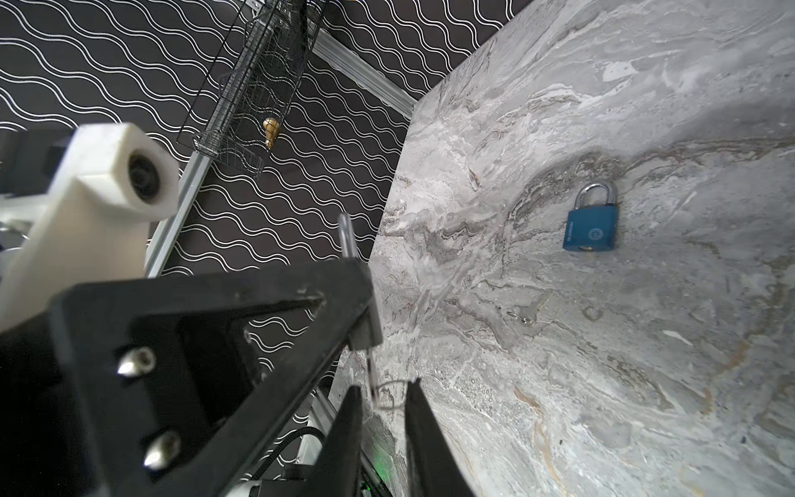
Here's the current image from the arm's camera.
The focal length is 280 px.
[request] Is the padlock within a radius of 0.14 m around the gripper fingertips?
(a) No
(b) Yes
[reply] a
